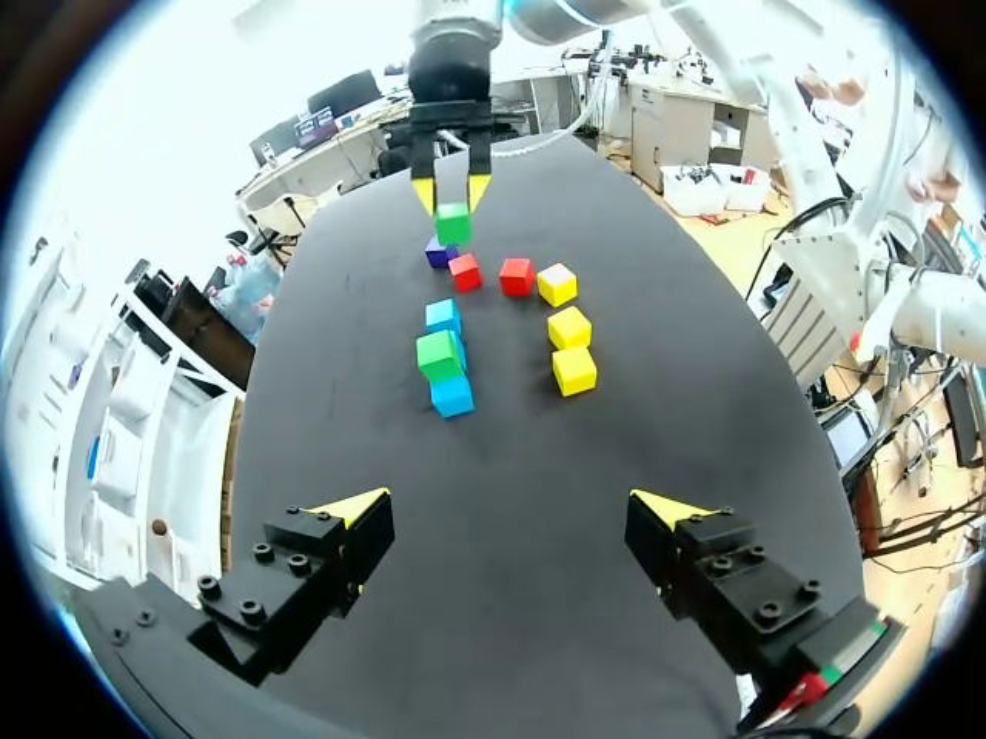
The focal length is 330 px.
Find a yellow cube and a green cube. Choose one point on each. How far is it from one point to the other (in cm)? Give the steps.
Yellow cube: pixel (573, 365), depth ≈ 26.8 cm
Green cube: pixel (439, 362), depth ≈ 26.0 cm
Offset in the image plane ≈ 11.0 cm
Depth offset = 26.8 - 26.0 = 0.8 cm
Distance = sqrt(offset in the image plane^2 + depth offset^2) = sqrt(11.0^2 + 0.8^2) = 11.0 cm
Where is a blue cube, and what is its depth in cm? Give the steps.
Position in the image: (453, 393)
Edges: (432, 402), (472, 393)
Span in the image = sqrt((472 - 432)^2 + (402 - 393)^2) = 41 px
Actual span ≈ 3.6 cm
Distance from the camera = focal length * actual span / span in the image = 330 * 3.6 / 41 = 29.0 cm
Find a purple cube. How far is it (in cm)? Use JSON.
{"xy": [436, 253], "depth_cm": 39.0}
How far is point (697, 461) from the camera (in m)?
0.23
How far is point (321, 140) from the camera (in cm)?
170.1
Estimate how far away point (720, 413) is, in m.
0.25
